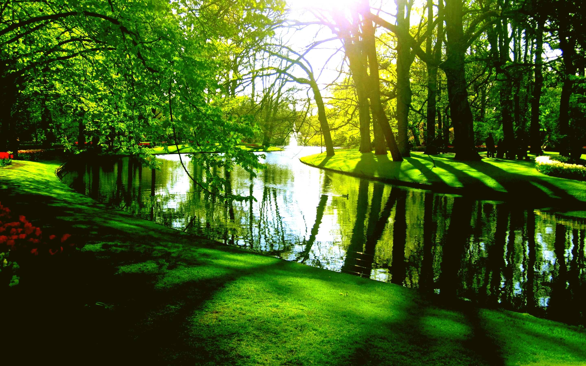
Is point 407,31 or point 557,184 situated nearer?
point 557,184

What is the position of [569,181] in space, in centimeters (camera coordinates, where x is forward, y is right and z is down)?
(1600, 1285, -7)

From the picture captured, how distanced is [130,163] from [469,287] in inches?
1231

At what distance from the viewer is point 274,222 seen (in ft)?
34.4

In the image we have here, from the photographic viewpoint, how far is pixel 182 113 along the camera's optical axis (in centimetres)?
690

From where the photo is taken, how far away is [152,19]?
8305 millimetres

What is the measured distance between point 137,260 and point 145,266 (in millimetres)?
390

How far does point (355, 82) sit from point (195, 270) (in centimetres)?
1746

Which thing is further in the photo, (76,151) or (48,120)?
(48,120)

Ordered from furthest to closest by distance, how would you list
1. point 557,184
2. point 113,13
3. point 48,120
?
point 48,120 → point 557,184 → point 113,13

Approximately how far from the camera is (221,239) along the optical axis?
834 centimetres

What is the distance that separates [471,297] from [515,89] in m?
24.4

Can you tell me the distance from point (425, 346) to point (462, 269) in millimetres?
3524

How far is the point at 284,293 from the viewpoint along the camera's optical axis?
15.7 feet

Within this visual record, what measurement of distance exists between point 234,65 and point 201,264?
11.0 m

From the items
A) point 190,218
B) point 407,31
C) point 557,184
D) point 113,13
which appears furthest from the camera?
point 407,31

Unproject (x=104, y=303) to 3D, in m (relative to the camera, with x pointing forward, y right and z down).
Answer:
(4.04, -2.22, 1.42)

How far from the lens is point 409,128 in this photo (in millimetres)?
18438

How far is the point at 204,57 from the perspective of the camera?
973 centimetres

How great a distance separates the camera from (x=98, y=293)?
14.4ft

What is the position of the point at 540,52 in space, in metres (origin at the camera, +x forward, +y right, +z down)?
(16.98, 12.20, -6.43)

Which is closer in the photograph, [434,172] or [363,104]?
[363,104]

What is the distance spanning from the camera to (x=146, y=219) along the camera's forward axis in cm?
1029
